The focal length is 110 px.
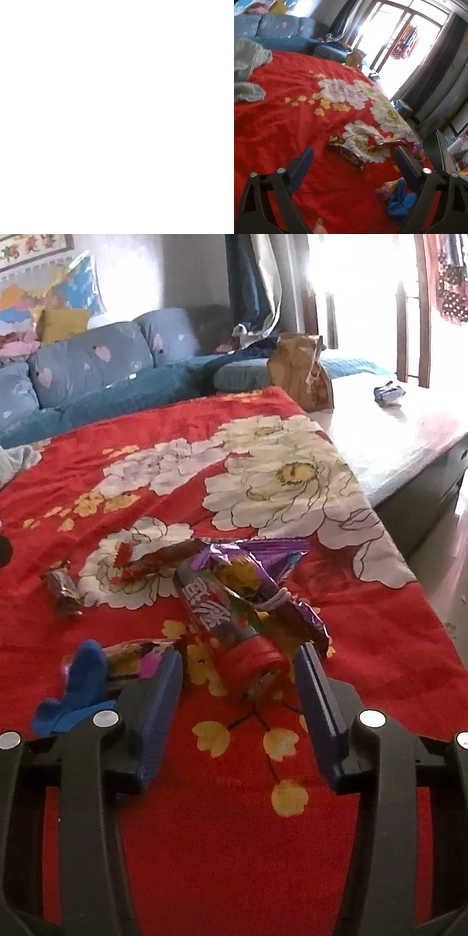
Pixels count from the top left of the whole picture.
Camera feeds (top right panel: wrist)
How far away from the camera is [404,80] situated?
186.9 cm

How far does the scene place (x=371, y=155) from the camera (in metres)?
0.202

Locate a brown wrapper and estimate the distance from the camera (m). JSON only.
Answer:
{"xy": [345, 153], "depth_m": 0.173}

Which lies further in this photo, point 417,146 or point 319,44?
point 319,44

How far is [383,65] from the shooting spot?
2.296 metres

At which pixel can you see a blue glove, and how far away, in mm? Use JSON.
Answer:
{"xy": [400, 202], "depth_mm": 121}

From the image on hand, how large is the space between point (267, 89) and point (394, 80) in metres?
2.778

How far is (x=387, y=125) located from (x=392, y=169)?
140 millimetres

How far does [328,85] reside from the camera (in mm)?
327

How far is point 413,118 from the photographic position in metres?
1.998

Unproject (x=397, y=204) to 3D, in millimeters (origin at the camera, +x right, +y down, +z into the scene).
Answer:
(67, 131, 116)

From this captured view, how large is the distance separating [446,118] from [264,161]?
7.080ft

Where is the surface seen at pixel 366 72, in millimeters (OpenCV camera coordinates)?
(198, -583, 1354)

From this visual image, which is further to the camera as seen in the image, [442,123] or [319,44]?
[319,44]

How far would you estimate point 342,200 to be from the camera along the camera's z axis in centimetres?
11.8

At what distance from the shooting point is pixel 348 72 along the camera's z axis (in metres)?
0.504

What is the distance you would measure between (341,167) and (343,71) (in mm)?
443

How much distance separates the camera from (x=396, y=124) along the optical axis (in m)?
0.322

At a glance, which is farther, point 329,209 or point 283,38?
point 283,38
